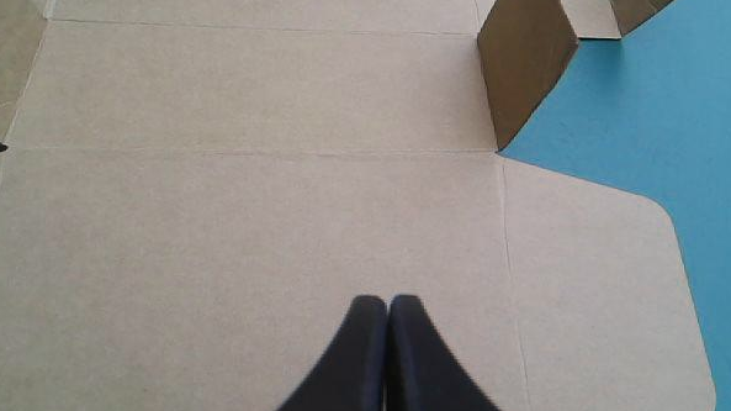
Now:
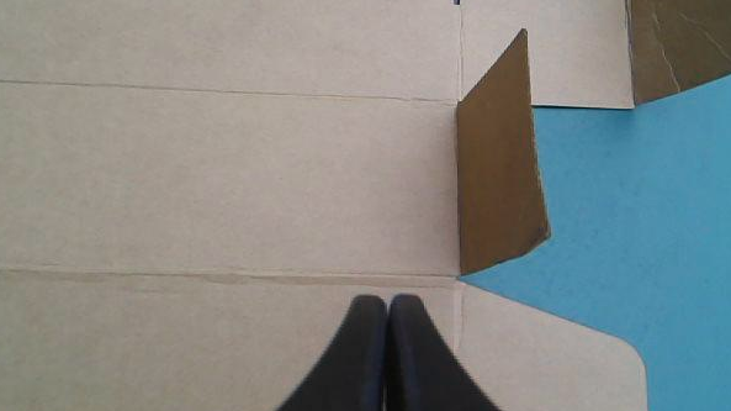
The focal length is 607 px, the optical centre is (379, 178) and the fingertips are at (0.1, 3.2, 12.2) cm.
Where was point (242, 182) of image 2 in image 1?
[302, 90]
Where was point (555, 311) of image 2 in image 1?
[585, 177]
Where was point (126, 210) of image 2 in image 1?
[204, 110]
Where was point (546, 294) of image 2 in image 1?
[574, 170]
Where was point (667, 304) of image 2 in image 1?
[679, 175]
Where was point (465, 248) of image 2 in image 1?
[500, 125]
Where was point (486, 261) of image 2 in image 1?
[519, 117]
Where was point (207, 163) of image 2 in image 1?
[272, 77]
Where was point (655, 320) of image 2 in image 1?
[671, 188]
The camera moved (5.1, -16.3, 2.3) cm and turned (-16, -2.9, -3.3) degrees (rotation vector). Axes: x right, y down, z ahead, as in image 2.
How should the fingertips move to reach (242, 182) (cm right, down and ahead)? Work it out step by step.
In image 1: (302, 90)
Lens distortion: small
With the camera's turn undone = (302, 90) rotated by (16, 2.9, 3.3) degrees = (339, -98)
Shift in y = -98 - 182 = -280 px
Pixels from centre = -98 - 178 = -276 px
Depth = (focal length * move down - pixels from centre * move ahead) / shift = (607 * (-16.3) - (-276) * 2.3) / (-280) = (-9894.1 - (-634.8)) / (-280) = -9259.3 / (-280) = 33.1 cm
Right of the camera = (x - centre x) * depth / focal length = (242 - 379) * 33.1 / 607 = -7.5 cm
Down from the camera = (y - centre y) * depth / focal length = (182 - 178) * 33.1 / 607 = 0.2 cm
Offset = (right, down, depth) - fingertips = (-7.5, 0.2, 33.1) - (0.1, 3.2, 12.2) = (-7.6, -3.0, 20.9) cm
If I closed now, would that point be between the fingertips? no
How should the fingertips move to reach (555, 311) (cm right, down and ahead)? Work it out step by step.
In image 1: (585, 177)
Lens distortion: small
With the camera's turn undone = (585, 177) rotated by (16, 2.9, 3.3) degrees = (634, 15)
Shift in y = 15 - 311 = -296 px
Pixels from centre = 15 - 178 = -163 px
Depth = (focal length * move down - pixels from centre * move ahead) / shift = (607 * (-16.3) - (-163) * 2.3) / (-296) = (-9894.1 - (-374.9)) / (-296) = -9519.2 / (-296) = 32.2 cm
Right of the camera = (x - centre x) * depth / focal length = (555 - 379) * 32.2 / 607 = 9.3 cm
Down from the camera = (y - centre y) * depth / focal length = (311 - 178) * 32.2 / 607 = 7.1 cm
Offset = (right, down, depth) - fingertips = (9.3, 7.1, 32.2) - (0.1, 3.2, 12.2) = (9.2, 3.9, 20.0) cm
If I closed now, would that point be between the fingertips? no
